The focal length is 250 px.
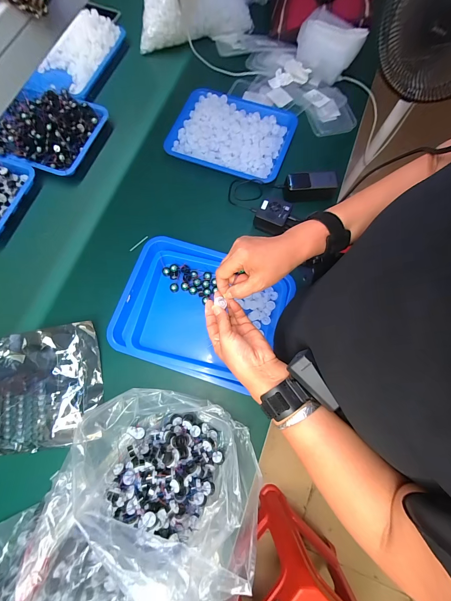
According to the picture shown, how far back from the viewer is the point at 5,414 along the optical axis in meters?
0.477

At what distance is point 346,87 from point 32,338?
112.0cm

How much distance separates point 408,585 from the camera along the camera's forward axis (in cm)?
20.8

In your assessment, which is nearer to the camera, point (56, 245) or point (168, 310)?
point (168, 310)

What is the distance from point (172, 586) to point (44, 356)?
480 millimetres

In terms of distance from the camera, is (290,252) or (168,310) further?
(168,310)

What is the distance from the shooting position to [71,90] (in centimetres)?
73.2

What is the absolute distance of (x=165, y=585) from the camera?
0.308 m

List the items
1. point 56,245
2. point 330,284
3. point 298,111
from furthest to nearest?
point 298,111
point 56,245
point 330,284

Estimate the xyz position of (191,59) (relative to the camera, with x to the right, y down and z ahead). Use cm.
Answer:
(-10.5, -69.7, 77.9)

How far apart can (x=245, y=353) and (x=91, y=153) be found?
0.759 m

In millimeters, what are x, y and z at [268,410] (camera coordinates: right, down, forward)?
(51, 137, 302)

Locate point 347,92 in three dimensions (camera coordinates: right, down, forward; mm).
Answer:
(363, -618, 829)

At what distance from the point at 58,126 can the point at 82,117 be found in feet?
0.242

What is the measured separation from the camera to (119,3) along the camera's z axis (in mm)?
793

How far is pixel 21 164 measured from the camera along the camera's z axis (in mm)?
671

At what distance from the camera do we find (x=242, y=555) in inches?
14.97

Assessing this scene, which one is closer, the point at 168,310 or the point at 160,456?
the point at 160,456

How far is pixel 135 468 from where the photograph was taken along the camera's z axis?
0.425 m

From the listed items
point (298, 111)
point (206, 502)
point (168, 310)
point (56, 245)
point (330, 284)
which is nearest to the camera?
point (330, 284)

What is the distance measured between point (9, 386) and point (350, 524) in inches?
25.35

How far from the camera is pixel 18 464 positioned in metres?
0.606

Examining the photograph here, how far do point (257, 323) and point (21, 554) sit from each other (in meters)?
0.615
